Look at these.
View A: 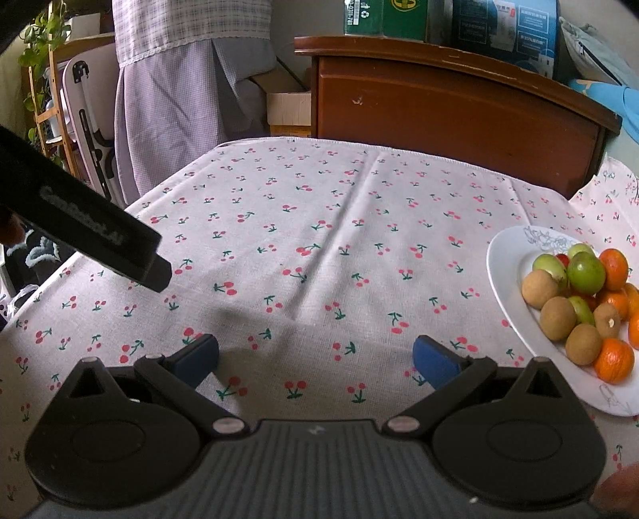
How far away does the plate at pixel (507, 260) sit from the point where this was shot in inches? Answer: The camera is 8.0 inches from the plate at pixel (507, 260).
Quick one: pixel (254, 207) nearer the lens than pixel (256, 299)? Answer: No
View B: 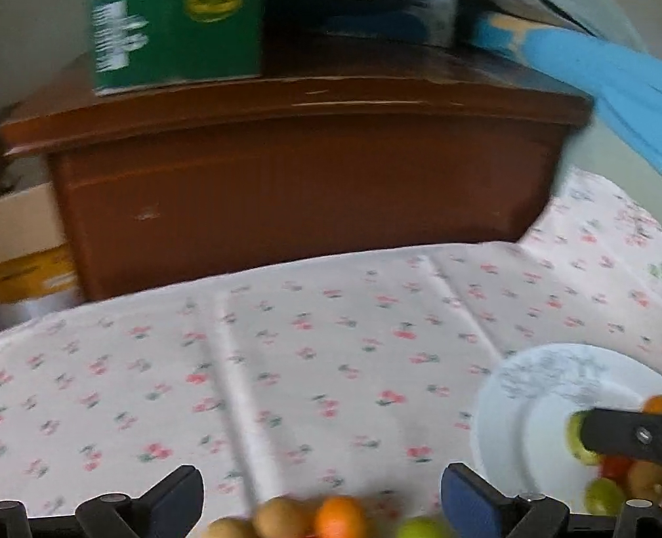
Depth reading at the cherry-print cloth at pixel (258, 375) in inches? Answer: Estimated at 12.9 inches.
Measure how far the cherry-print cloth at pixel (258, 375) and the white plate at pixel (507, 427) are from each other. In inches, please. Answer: My estimate is 6.7 inches.
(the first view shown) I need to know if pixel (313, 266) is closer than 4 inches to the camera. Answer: No
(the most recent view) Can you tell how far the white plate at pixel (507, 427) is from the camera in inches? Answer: Approximately 11.3 inches.
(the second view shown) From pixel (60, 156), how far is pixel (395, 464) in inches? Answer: Approximately 12.5 inches.
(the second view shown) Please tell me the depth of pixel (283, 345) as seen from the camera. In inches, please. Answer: Estimated at 13.8 inches.
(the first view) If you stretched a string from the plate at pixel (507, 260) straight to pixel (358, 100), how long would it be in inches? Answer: The distance is about 12.2 inches.
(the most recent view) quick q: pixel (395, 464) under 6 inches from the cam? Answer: No
